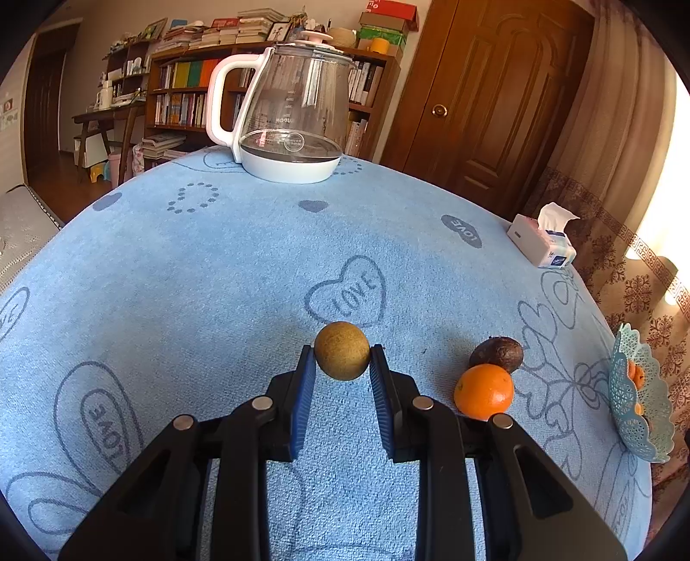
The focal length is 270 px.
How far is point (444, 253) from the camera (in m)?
0.280
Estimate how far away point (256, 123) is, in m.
0.282
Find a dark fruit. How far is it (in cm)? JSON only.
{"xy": [497, 353], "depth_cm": 15.1}
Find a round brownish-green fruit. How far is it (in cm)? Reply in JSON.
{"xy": [342, 350], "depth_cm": 11.1}
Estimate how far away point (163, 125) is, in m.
1.237
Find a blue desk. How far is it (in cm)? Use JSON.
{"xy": [194, 281], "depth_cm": 16.7}
